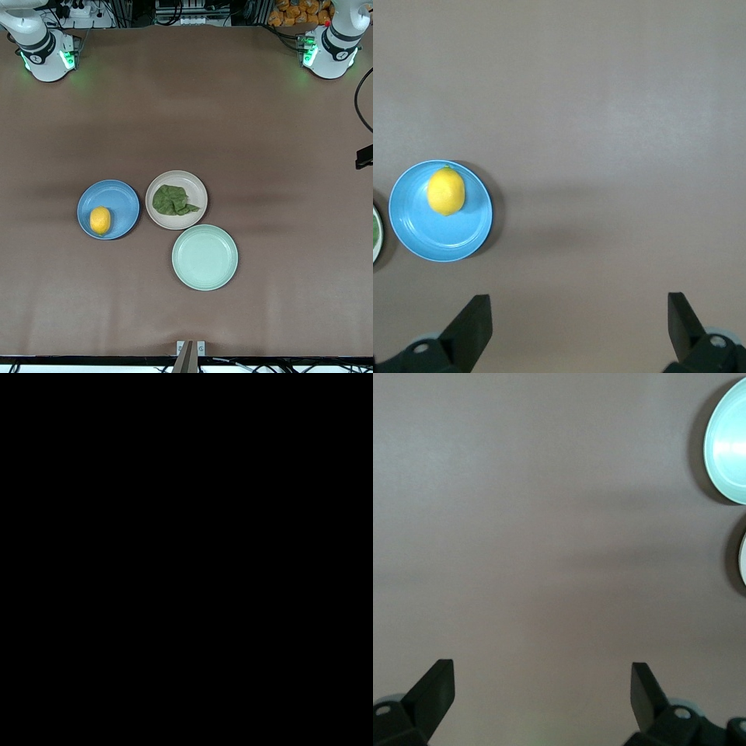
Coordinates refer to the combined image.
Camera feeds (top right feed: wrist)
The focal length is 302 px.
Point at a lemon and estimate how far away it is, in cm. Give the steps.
Pixel: (446, 191)
Edges: (431, 177), (462, 207)
Apparent span = sqrt((462 - 431)^2 + (207 - 177)^2) = 43 px
Real span: about 7.4 cm
Depth = focal length * real span / apparent span = 302 * 7.4 / 43 = 52.0 cm
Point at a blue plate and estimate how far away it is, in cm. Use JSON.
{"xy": [454, 233], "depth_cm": 58.7}
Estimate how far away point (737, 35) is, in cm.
55.0
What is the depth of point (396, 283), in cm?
61.0
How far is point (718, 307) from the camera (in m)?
0.604
